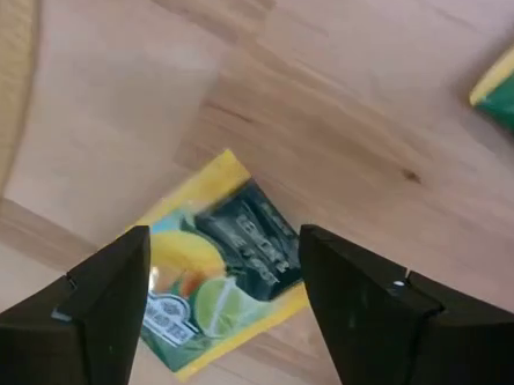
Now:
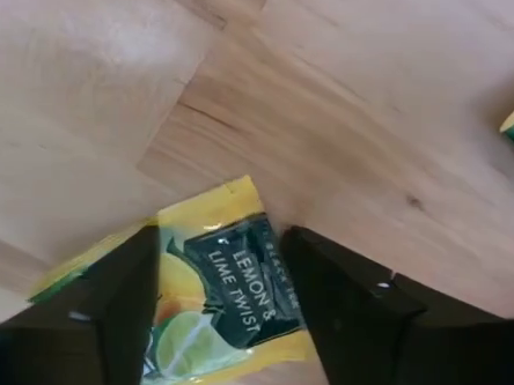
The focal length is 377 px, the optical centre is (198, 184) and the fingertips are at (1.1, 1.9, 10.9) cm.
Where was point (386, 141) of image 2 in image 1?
[376, 123]
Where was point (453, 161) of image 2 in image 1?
[438, 136]
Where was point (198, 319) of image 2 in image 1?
[224, 283]
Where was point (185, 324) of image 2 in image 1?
[214, 289]
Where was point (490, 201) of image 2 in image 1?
[480, 173]
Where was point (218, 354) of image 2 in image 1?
[249, 309]
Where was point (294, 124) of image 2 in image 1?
[298, 114]
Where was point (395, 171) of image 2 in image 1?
[390, 149]
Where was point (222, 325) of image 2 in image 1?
[246, 284]
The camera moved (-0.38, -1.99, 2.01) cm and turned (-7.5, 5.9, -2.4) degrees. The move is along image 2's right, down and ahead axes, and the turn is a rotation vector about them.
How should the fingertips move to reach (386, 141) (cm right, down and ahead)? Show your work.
In image 1: (376, 123)
Lens distortion: small
With the camera's turn undone = (376, 123) rotated by (7.5, -5.9, 2.4) degrees = (338, 81)
Shift in y = 81 - 141 = -60 px
Pixels from centre = 81 - 184 = -103 px
Depth = (focal length * move down - pixels from centre * move ahead) / shift = (377 * (-1.99) - (-103) * 2.01) / (-60) = (-750.23 - (-207.03)) / (-60) = -543.2 / (-60) = 9.1 cm
Right of the camera = (x - centre x) * depth / focal length = (386 - 198) * 9.1 / 377 = 4.5 cm
Down from the camera = (y - centre y) * depth / focal length = (141 - 184) * 9.1 / 377 = -1.0 cm
From the fingertips = (right, down, depth) - fingertips = (4.5, -1.0, 9.1) - (1.1, 1.9, 10.9) = (3.4, -2.9, -1.8) cm
Between the fingers? no
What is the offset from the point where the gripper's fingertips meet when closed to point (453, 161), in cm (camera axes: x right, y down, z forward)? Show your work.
In image 1: (438, 136)
Lens distortion: small
With the camera's turn undone = (438, 136) rotated by (7.5, -5.9, 2.4) degrees = (394, 98)
Shift in y = 98 - 161 = -63 px
Pixels from centre = 98 - 184 = -86 px
Depth = (focal length * move down - pixels from centre * move ahead) / shift = (377 * (-1.99) - (-86) * 2.01) / (-63) = (-750.23 - (-172.86)) / (-63) = -577.37 / (-63) = 9.2 cm
Right of the camera = (x - centre x) * depth / focal length = (453 - 198) * 9.2 / 377 = 6.2 cm
Down from the camera = (y - centre y) * depth / focal length = (161 - 184) * 9.2 / 377 = -0.6 cm
From the fingertips = (right, down, depth) - fingertips = (6.2, -0.6, 9.2) - (1.1, 1.9, 10.9) = (5.1, -2.5, -1.7) cm
Between the fingers? no
